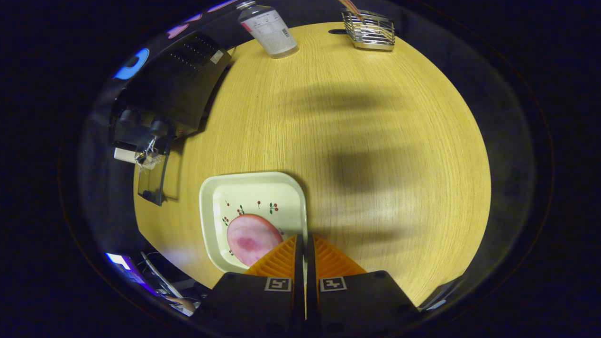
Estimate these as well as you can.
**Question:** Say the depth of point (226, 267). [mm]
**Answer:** about 161mm

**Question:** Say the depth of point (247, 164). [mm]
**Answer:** about 189mm

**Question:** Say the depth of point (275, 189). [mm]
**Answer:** about 168mm

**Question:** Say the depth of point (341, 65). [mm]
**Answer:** about 170mm

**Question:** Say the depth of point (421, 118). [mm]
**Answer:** about 130mm

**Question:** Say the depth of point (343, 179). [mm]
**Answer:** about 151mm

